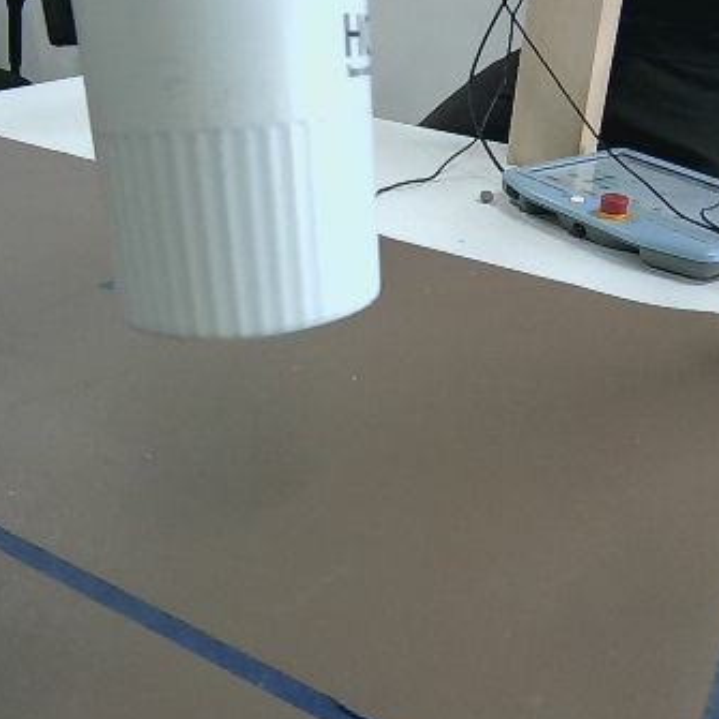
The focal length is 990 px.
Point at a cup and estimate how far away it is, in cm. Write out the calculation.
Position in the image: (260, 93)
Opposite edges: (99, 155), (373, 126)
Apparent size = √((373 - 99)² + (155 - 126)²) = 276 px
Actual size ≈ 7.6 cm
Distance = focal length · actual size / apparent size = 990 · 7.6 / 276 = 27.3 cm
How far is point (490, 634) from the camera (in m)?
0.361
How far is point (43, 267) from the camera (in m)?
0.645
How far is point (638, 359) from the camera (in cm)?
57.2
